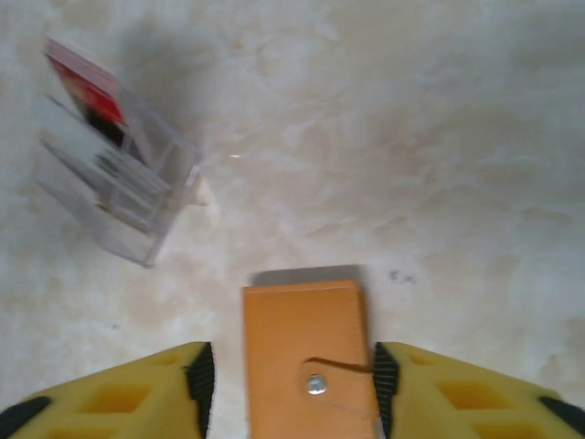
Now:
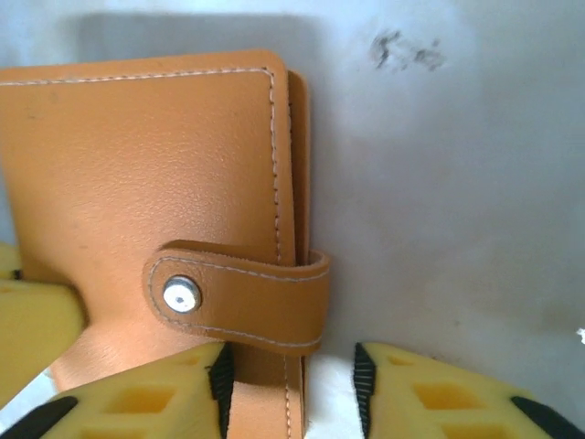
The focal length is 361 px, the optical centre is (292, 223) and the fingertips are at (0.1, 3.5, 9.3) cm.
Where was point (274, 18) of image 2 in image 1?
[348, 266]
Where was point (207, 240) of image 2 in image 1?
[327, 357]
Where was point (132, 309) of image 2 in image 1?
[291, 395]
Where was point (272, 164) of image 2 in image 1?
[355, 323]
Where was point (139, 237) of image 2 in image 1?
[295, 356]
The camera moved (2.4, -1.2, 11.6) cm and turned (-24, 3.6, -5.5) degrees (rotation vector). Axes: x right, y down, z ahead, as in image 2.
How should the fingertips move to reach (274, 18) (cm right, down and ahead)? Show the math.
Same point in image 1: (348, 266)
Lens distortion: small
With the camera's turn undone = (348, 266) rotated by (24, -3.6, 5.5) degrees = (329, 116)
Disparity in y = 116 − 18 = 98 px
Pixels from centre = 116 − 223 = -107 px
Depth = (focal length × move down − pixels from centre × move ahead) ÷ disparity = (361 × (-1.2) − (-107) × 11.6) ÷ 98 = (-433.2 − (-1241.2)) ÷ 98 = 808 ÷ 98 = 8.2 cm
Right of the camera = (x − centre x) × depth ÷ focal length = (274 − 292) × 8.2 ÷ 361 = -0.4 cm
Down from the camera = (y − centre y) × depth ÷ focal length = (18 − 223) × 8.2 ÷ 361 = -4.7 cm
Offset = (right, down, depth) − fingertips = (-0.4, -4.7, 8.2) − (0.1, 3.5, 9.3) = (-0.5, -8.2, -1.1) cm
Would the fingertips close on that exact spot? no
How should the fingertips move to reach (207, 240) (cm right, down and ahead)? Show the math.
Same point in image 1: (327, 357)
Lens distortion: small
With the camera's turn undone = (327, 357) rotated by (24, -3.6, 5.5) degrees = (297, 202)
Disparity in x = 297 − 207 = 90 px
Pixels from centre = 297 − 292 = 5 px
Depth = (focal length × move right − pixels from centre × move ahead) ÷ disparity = (361 × 2.4 − 5 × 11.6) ÷ 90 = (866.4 − 58) ÷ 90 = 808.4 ÷ 90 = 9.0 cm
Right of the camera = (x − centre x) × depth ÷ focal length = (207 − 292) × 9.0 ÷ 361 = -2.1 cm
Down from the camera = (y − centre y) × depth ÷ focal length = (240 − 223) × 9.0 ÷ 361 = 0.4 cm
Offset = (right, down, depth) − fingertips = (-2.1, 0.4, 9.0) − (0.1, 3.5, 9.3) = (-2.2, -3.1, -0.3) cm
Would the fingertips close on that exact spot? no
